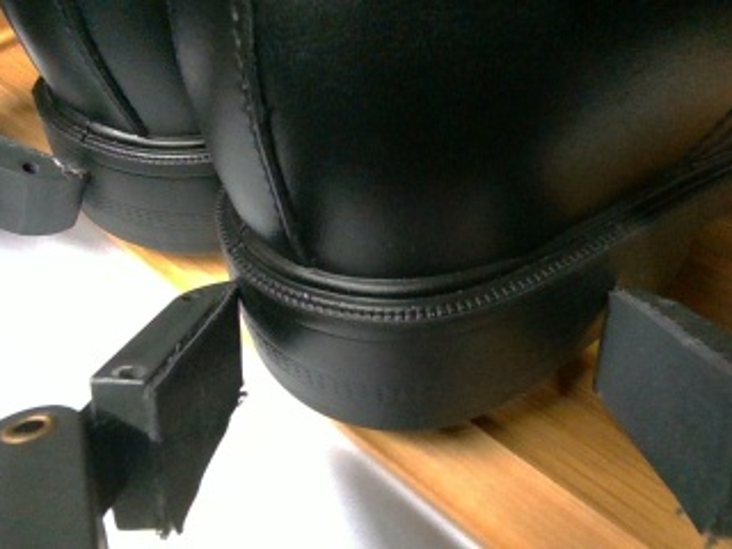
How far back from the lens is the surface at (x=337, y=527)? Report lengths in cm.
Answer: approx. 11.6 cm
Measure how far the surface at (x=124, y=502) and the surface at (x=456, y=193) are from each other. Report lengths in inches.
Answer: approx. 2.5 in
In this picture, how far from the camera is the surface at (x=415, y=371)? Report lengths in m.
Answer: approx. 0.095 m
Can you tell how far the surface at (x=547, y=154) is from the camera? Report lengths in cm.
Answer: approx. 7.3 cm
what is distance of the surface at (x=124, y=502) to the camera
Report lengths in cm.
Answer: approx. 6.4 cm
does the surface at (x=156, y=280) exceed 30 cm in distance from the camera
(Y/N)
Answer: N
